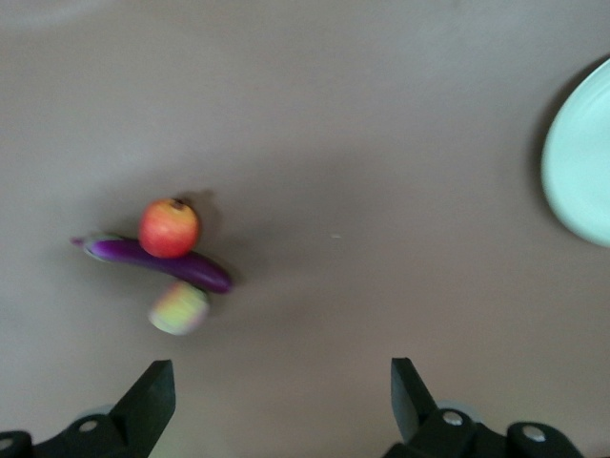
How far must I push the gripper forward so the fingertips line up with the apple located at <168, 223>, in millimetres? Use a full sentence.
The forward offset of the apple located at <168, 223> from the gripper's fingertips along the gripper's axis is 320 millimetres.
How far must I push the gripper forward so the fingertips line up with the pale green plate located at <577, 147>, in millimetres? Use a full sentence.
The forward offset of the pale green plate located at <577, 147> from the gripper's fingertips along the gripper's axis is 263 millimetres.
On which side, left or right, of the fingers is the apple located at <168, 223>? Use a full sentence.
To center on the apple located at <168, 223>, the arm must translate left.
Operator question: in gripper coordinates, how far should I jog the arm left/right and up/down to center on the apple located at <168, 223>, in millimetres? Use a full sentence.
It's 166 millimetres left and 32 millimetres up in the gripper's frame.
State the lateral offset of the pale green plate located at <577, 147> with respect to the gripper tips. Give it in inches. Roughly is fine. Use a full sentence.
The sideways correction needed to align the end effector with the pale green plate located at <577, 147> is 13 inches right.
